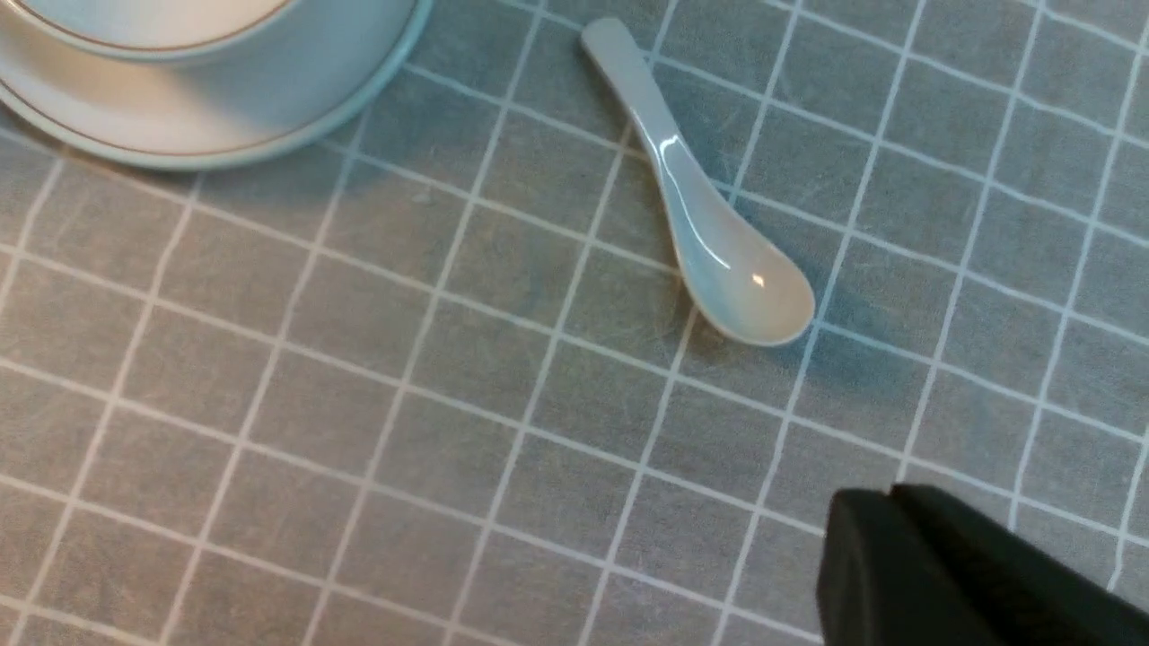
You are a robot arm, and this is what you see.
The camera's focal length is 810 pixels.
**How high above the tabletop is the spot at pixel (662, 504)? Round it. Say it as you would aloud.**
zero centimetres

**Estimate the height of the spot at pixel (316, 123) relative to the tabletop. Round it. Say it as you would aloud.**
two centimetres

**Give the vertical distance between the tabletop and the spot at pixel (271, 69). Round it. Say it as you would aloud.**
two centimetres

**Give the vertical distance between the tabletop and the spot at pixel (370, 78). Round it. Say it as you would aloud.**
two centimetres

